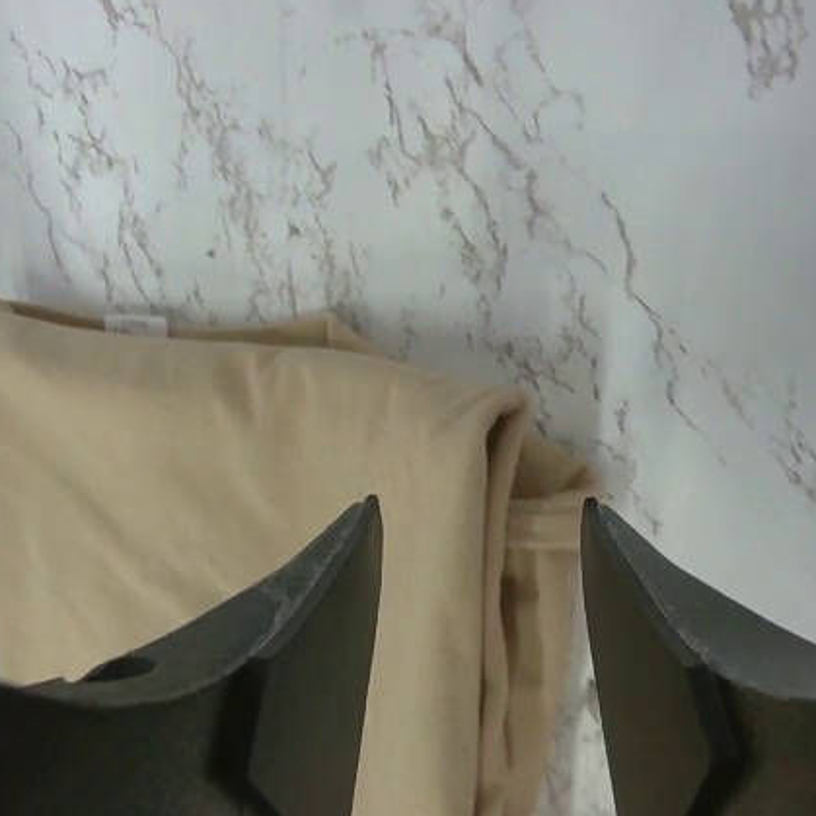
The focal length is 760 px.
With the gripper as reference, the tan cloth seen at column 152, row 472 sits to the left.
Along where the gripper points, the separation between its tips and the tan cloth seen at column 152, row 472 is 8.3 cm.
